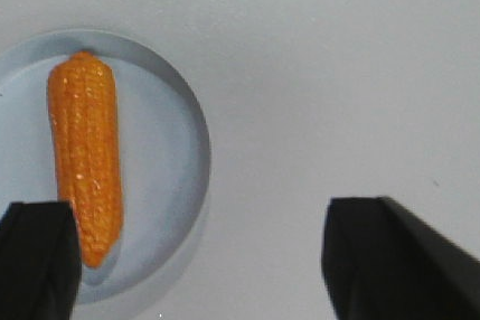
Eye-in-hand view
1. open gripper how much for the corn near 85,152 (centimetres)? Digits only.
3.9
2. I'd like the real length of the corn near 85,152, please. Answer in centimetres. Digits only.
13.9
